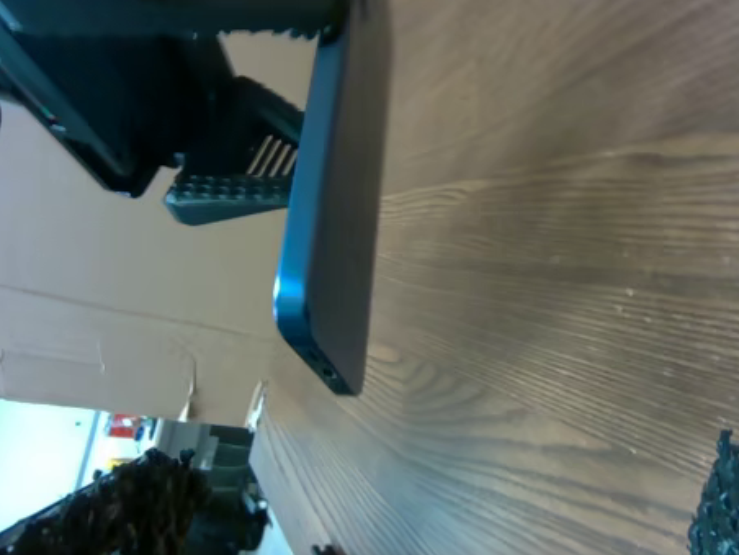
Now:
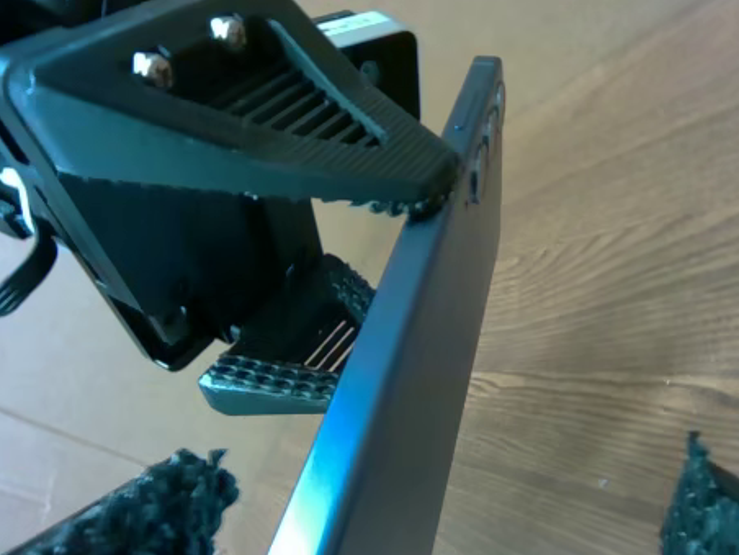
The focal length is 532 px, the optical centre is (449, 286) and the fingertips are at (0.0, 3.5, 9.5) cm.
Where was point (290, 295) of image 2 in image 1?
[217, 118]
